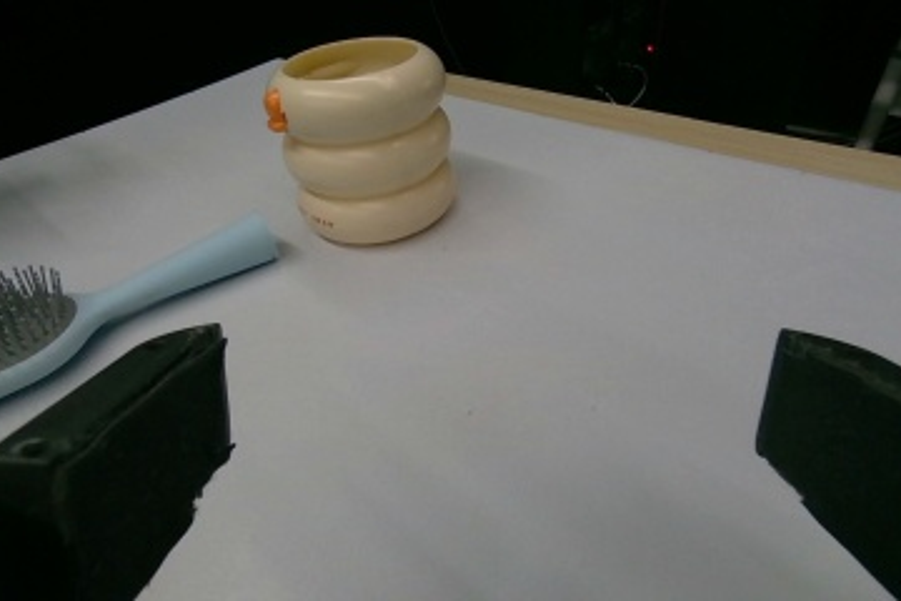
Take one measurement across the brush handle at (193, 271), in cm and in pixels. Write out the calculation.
Physical span: about 10.0 cm
Edge pixels: (101, 318), (269, 234)
Span in pixels = sqrt((269 - 101)^2 + (318 - 234)^2) = 188 px
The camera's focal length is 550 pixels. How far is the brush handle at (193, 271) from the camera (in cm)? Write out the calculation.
Distance from the camera = focal length * physical span / span in pixels = 550 * 10.0 / 188 = 29.3 cm
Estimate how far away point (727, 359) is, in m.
0.235
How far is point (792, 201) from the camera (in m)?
0.323
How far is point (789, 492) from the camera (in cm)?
18.7
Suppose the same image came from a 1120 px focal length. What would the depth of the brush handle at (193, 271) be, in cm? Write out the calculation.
Distance from the camera = focal length * physical span / span in pixels = 1120 * 10.0 / 188 = 59.6 cm
